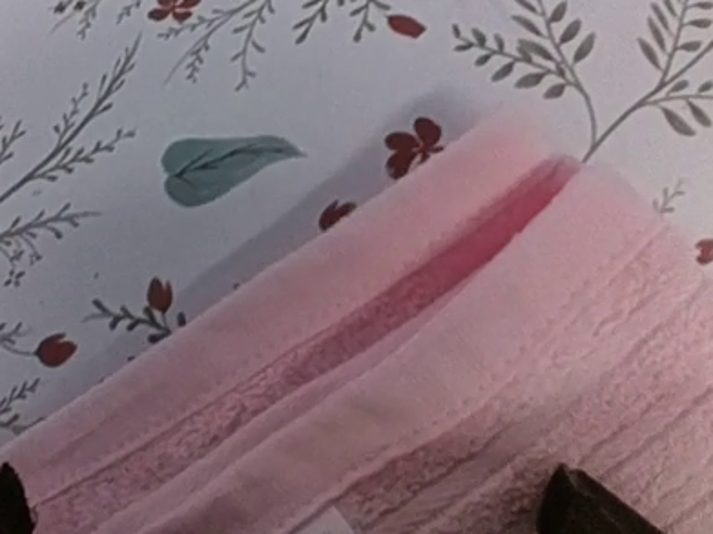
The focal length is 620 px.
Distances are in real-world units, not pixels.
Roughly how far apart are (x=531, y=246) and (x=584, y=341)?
1.9cm

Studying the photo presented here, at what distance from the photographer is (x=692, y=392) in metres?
0.097

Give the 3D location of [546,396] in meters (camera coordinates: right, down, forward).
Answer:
(0.032, 0.022, 0.100)

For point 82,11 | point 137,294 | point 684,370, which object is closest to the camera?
point 684,370

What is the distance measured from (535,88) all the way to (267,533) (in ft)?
0.366

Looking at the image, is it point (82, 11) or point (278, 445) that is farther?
point (82, 11)

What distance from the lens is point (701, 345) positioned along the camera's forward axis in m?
0.099

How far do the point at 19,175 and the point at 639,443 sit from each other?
15.1 cm

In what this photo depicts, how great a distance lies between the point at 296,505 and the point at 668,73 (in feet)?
0.427

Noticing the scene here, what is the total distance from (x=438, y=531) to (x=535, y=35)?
0.378ft

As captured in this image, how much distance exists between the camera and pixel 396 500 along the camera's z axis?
99 mm

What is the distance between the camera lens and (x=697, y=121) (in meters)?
0.134

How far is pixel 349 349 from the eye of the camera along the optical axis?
0.109 meters

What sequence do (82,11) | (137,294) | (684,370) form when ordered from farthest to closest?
(82,11) → (137,294) → (684,370)

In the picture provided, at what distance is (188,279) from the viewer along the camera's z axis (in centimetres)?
13.0

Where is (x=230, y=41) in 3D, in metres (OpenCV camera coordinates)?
(-0.032, -0.058, 0.149)

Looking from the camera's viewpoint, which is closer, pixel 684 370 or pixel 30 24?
pixel 684 370

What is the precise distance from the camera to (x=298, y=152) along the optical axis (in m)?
0.138

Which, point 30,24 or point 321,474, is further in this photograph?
point 30,24

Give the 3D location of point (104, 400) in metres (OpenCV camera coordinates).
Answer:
(-0.048, 0.027, 0.113)

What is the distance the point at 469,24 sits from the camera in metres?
0.146

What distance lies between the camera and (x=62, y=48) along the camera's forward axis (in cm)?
15.3

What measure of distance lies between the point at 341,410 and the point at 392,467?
0.042ft
